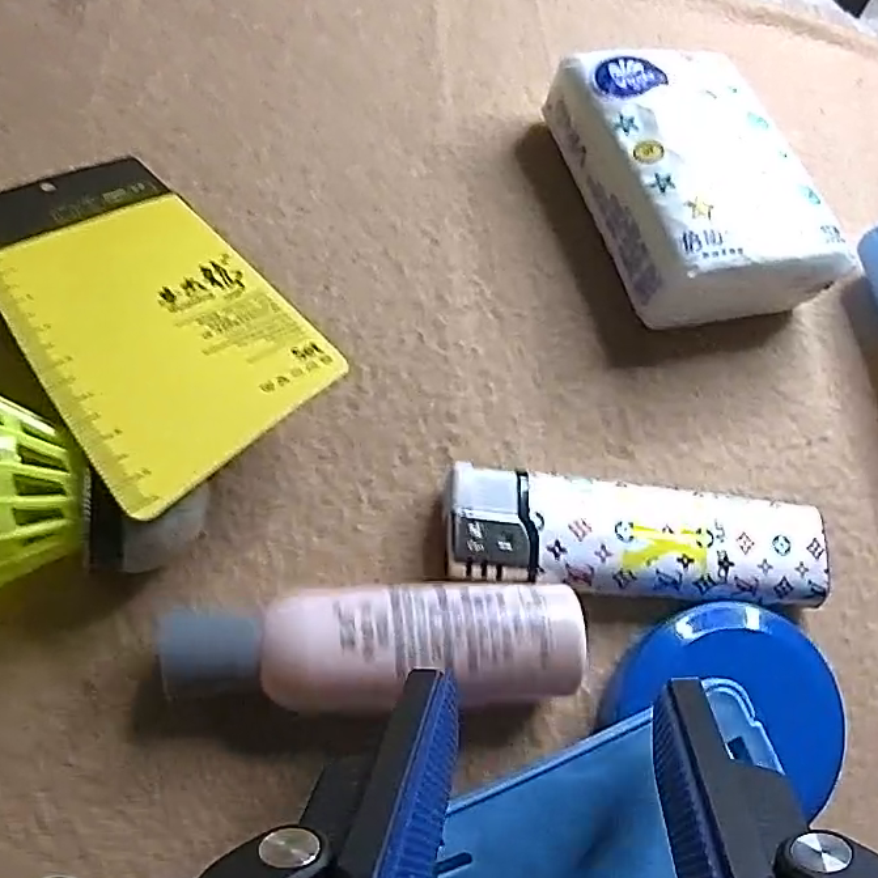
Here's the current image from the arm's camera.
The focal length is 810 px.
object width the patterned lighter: 2.2 cm
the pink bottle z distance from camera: 12.3 cm
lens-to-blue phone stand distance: 12.2 cm
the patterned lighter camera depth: 15.0 cm
